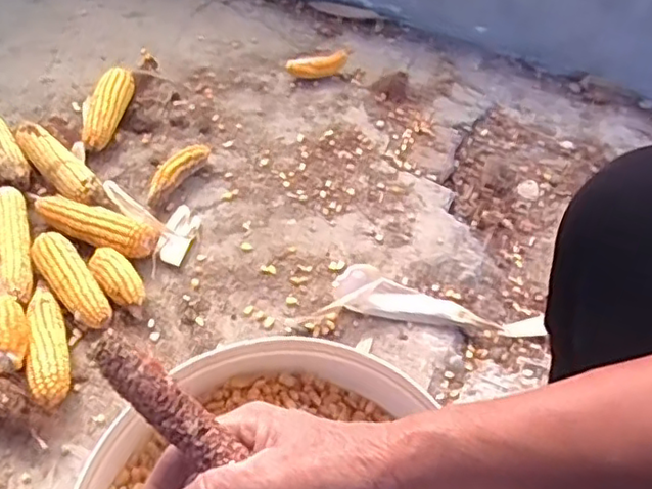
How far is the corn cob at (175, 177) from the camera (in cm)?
86.7
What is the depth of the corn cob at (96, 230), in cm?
80.7
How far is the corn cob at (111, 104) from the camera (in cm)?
93.3
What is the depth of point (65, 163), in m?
0.85
